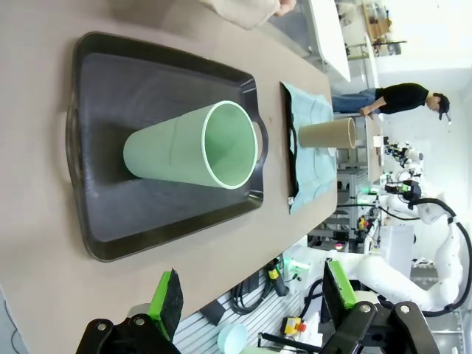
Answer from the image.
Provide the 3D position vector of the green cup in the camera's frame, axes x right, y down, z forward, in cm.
(-1.5, -3.2, 31.6)
